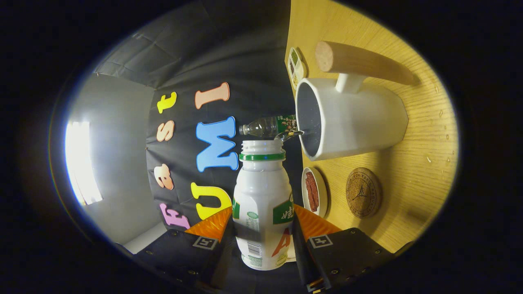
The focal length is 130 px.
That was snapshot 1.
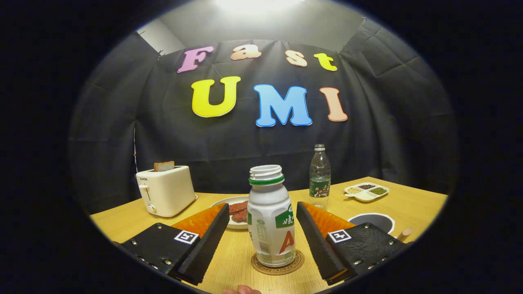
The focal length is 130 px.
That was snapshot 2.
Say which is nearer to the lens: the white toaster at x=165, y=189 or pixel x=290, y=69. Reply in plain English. In the comparison between the white toaster at x=165, y=189 and pixel x=290, y=69, the closer to the camera is the white toaster at x=165, y=189.
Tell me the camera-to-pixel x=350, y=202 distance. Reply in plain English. From the viewpoint of this photo, pixel x=350, y=202 is 33.3 cm away.
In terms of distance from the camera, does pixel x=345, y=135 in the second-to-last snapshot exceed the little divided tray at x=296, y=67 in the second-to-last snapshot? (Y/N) N
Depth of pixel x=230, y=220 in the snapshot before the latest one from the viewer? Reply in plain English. Looking through the camera, pixel x=230, y=220 in the snapshot before the latest one is about 10.5 cm away.
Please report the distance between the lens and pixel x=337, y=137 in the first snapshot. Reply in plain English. Pixel x=337, y=137 in the first snapshot is at a depth of 8.2 cm.
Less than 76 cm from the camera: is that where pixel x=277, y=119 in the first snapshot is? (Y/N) Y
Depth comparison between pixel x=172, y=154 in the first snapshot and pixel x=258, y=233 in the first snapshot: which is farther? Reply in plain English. As for pixel x=172, y=154 in the first snapshot and pixel x=258, y=233 in the first snapshot, the farther away is pixel x=172, y=154 in the first snapshot.
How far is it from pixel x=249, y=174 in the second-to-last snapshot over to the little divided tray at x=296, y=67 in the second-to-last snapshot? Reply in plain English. The straight-line distance between pixel x=249, y=174 in the second-to-last snapshot and the little divided tray at x=296, y=67 in the second-to-last snapshot is 48.1 cm.
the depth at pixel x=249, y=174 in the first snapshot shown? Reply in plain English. The z-distance from the camera to pixel x=249, y=174 in the first snapshot shown is 10.3 cm.
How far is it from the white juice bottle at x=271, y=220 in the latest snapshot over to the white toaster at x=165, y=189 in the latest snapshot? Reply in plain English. In the real scene, the white juice bottle at x=271, y=220 in the latest snapshot and the white toaster at x=165, y=189 in the latest snapshot are separated by 32.5 cm, point to point.
